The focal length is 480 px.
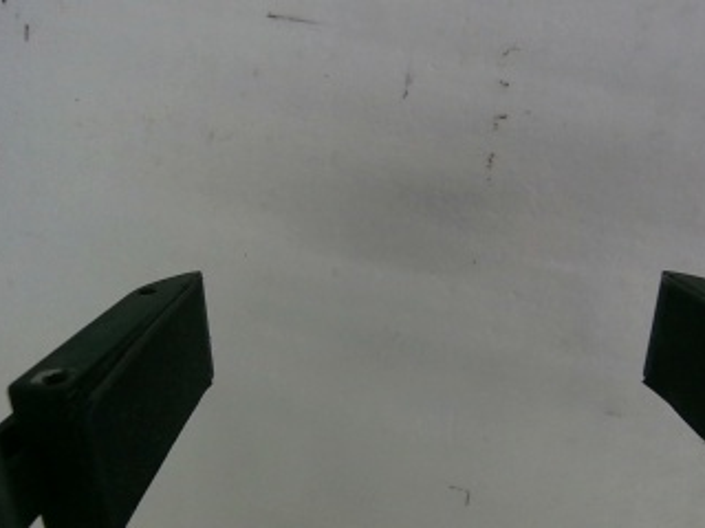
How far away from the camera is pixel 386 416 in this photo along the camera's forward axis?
156 millimetres

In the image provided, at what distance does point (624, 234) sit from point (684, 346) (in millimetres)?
57

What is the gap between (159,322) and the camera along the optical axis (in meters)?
0.078

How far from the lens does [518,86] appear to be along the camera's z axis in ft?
0.423

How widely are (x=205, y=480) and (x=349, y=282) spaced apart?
0.093m

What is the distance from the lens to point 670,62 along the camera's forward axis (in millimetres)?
119

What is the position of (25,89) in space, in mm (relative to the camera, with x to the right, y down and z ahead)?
(-109, -59, 166)

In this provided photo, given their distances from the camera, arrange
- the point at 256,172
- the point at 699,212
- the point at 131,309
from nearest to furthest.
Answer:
the point at 131,309 → the point at 699,212 → the point at 256,172

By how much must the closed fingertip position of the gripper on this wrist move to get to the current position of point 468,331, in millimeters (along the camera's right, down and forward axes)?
(19, 14, 33)

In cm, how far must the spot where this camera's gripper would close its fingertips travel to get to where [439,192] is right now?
4.0

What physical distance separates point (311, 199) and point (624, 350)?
0.103 m

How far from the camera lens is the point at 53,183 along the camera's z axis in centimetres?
17.0

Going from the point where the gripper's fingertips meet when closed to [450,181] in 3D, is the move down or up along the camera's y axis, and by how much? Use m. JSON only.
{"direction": "up", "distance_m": 0.030}

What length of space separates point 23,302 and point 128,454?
144 millimetres

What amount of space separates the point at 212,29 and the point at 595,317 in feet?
0.468

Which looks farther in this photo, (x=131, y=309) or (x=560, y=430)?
(x=560, y=430)

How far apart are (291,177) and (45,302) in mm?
105

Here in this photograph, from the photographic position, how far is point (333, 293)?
15.2 cm

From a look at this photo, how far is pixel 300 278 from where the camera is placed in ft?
0.505

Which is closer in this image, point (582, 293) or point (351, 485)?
point (582, 293)

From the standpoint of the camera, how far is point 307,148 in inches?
5.76

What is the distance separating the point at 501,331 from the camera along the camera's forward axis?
0.465ft

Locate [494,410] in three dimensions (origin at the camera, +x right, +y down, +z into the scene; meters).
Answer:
(0.044, 0.046, 0.147)

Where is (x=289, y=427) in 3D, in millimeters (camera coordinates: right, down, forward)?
(-21, 56, 165)

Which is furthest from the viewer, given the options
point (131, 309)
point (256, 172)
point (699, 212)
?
point (256, 172)

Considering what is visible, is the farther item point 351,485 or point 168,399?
point 351,485

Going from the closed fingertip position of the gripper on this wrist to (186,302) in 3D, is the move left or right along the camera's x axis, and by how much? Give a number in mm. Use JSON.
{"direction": "left", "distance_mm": 45}
